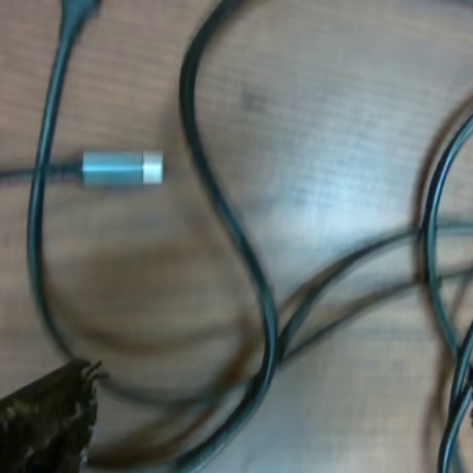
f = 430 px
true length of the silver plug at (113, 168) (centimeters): 3.1
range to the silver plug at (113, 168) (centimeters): 16.4
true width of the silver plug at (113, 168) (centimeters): 1.3
